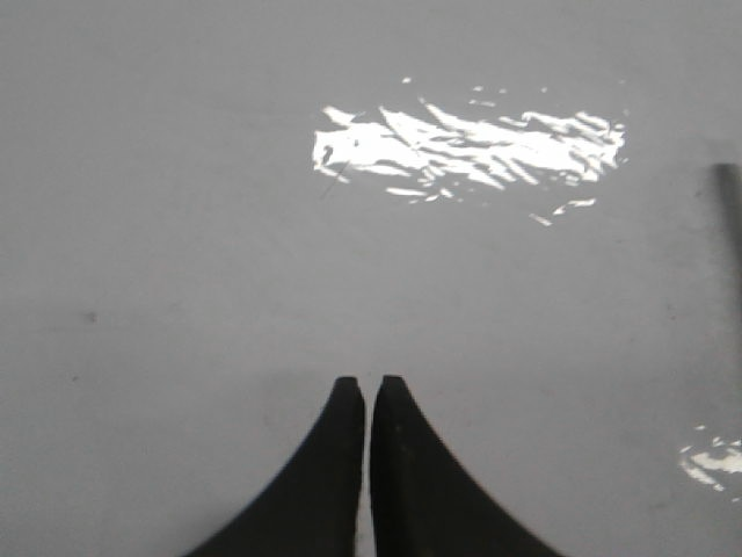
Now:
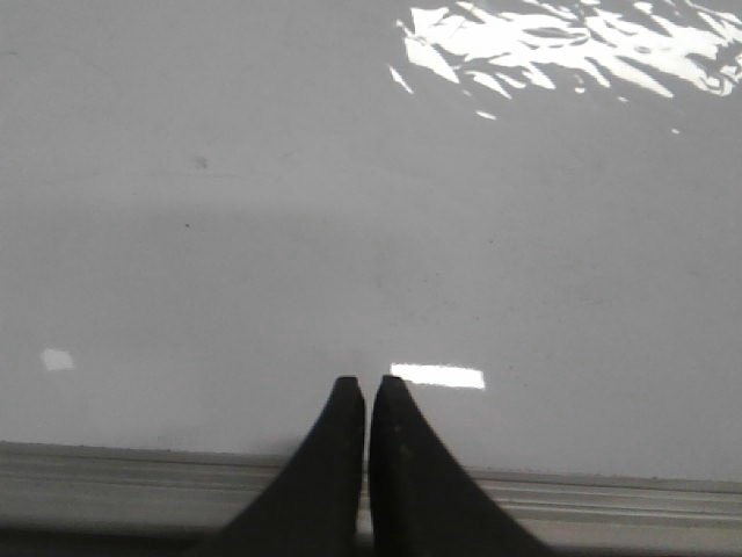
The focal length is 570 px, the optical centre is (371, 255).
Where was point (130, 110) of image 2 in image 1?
[17, 275]
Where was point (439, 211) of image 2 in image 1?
[317, 353]
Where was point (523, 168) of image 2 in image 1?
[389, 310]
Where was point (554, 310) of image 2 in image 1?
hidden
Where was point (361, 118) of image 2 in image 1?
[242, 272]
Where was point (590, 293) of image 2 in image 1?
[455, 420]
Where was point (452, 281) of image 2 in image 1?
hidden
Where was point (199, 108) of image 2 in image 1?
[87, 270]
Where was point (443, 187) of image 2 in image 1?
[319, 331]
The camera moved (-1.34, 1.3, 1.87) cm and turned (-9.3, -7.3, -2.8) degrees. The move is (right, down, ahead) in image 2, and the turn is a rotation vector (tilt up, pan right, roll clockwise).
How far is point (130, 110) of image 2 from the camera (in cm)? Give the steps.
Match in image 1: (17, 275)
Lens distortion: small
With the camera's turn undone = (17, 275) rotated by (9.3, 7.3, 2.8) degrees = (110, 169)
Shift in y = 169 - 110 = 59 px
Pixels from centre = 169 - 255 = -86 px
Depth = (focal length * move down - pixels from centre * move ahead) / shift = (570 * 1.3 - (-86) * 1.87) / 59 = (741 - (-160.82)) / 59 = 901.82 / 59 = 15.3 cm
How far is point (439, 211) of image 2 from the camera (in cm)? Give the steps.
Match in image 1: (317, 353)
Lens distortion: small
With the camera's turn undone = (317, 353) rotated by (9.3, 7.3, 2.8) degrees = (388, 258)
Shift in x = 388 - 439 = -51 px
Pixels from centre = 388 - 371 = 17 px
Depth = (focal length * move right - pixels from centre * move ahead) / shift = (570 * (-1.34) - 17 * 1.87) / (-51) = (-763.8 - 31.79) / (-51) = -795.59 / (-51) = 15.6 cm
